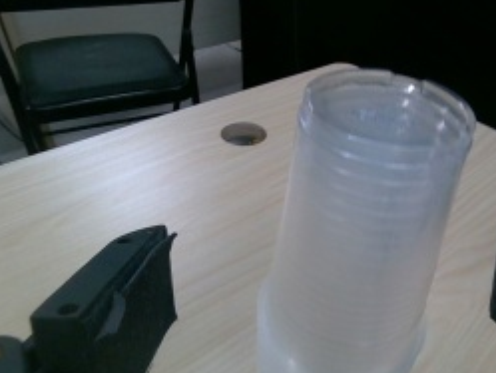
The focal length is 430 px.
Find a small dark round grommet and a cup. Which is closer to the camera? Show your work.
Small dark round grommet: pixel (246, 134), depth ≈ 46.5 cm
Cup: pixel (385, 126), depth ≈ 12.1 cm
Depths: 12.1 < 46.5
Answer: cup
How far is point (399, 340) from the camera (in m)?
0.160
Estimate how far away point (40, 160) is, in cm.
40.3
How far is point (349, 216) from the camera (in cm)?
12.4
